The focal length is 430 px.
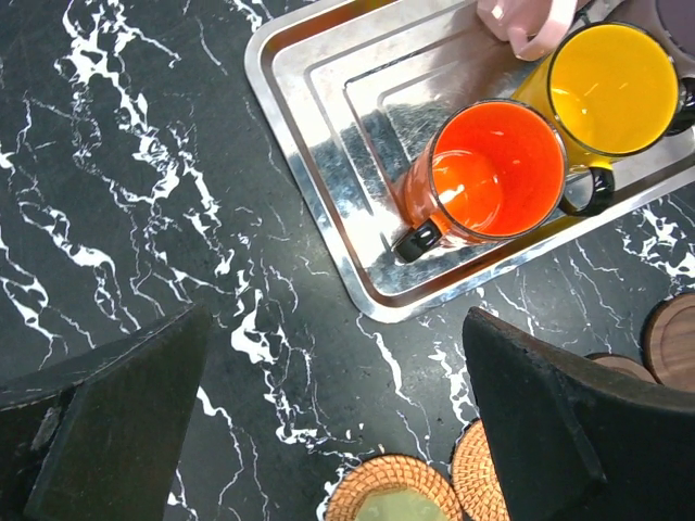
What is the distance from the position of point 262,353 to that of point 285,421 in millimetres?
56

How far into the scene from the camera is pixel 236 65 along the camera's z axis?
1.118 feet

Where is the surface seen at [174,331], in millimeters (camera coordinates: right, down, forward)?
(-47, 19, 120)

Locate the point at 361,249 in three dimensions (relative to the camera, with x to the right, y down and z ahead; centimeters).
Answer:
(1.7, -1.1, 33.9)

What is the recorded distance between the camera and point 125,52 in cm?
33.6

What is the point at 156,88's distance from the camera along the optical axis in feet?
1.102

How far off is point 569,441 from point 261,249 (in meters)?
0.280

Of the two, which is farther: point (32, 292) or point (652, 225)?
point (652, 225)

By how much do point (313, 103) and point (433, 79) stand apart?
10.2 cm

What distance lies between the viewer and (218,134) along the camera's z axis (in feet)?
1.106

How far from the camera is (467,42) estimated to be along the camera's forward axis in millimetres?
353

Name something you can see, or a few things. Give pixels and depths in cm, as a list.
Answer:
- steel tray [326,163]: 34.1 cm
- black marble table [119,183]: 33.1 cm

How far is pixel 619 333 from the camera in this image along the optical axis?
35.0cm

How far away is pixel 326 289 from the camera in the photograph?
33.7 cm

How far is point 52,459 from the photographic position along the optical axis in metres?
0.070

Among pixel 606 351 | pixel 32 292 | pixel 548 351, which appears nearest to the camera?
pixel 548 351

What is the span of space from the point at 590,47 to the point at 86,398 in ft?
1.132
